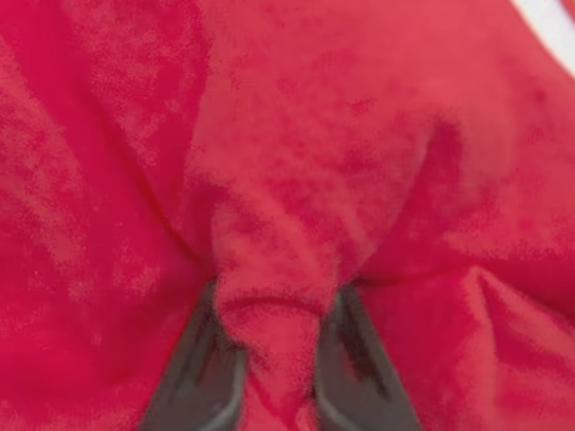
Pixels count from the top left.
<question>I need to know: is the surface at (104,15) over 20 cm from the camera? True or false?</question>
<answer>false</answer>
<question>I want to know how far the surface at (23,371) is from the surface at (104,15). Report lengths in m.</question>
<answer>Roughly 0.060 m.</answer>
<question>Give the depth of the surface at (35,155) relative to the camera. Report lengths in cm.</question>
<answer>11.1 cm, roughly.</answer>
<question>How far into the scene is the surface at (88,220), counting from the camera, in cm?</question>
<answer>Looks like 11.3 cm.</answer>
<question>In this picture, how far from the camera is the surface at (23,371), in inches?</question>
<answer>4.3 in, roughly.</answer>
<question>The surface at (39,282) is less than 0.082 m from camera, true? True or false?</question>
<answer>false</answer>
